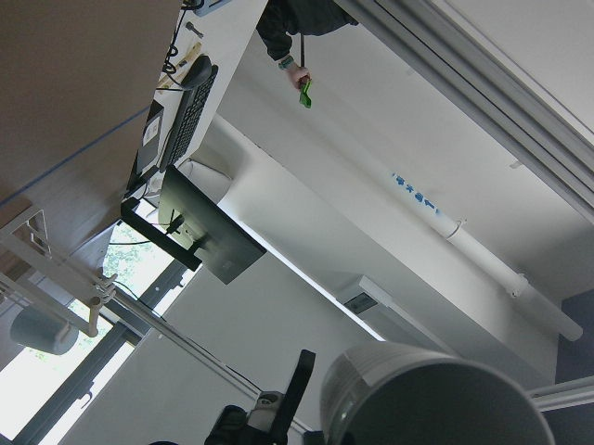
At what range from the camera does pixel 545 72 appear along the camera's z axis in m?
2.23

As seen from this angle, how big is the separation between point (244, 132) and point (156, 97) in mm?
1383

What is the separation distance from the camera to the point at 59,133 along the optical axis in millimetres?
578

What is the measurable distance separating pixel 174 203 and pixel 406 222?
1800 millimetres

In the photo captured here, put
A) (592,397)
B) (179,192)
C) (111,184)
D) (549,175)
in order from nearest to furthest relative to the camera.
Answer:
(549,175)
(592,397)
(111,184)
(179,192)

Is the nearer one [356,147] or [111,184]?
[111,184]

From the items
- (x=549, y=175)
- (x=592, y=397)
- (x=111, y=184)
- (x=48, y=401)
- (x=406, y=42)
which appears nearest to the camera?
(x=406, y=42)

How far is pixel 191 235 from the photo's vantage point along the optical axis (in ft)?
4.17

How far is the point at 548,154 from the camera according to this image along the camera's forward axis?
0.51m

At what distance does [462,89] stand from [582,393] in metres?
0.57

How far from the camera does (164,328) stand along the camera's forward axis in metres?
1.34

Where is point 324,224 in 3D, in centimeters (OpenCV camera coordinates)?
(16.2, -0.1, 260.3)

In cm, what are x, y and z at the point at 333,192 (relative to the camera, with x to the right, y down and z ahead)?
(21.1, -19.0, 251.5)

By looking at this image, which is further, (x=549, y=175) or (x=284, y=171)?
(x=284, y=171)

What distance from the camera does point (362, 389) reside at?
0.17 meters

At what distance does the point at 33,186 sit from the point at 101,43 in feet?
0.78

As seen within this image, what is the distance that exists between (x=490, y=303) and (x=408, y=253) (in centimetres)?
63.3

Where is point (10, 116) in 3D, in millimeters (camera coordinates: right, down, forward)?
(-311, -118, 466)

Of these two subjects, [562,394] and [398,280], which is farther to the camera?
[398,280]

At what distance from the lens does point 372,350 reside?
20.9 centimetres

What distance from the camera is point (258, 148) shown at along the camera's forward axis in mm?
2429

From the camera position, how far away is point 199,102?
4.316 feet

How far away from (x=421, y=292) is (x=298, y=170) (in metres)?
1.05
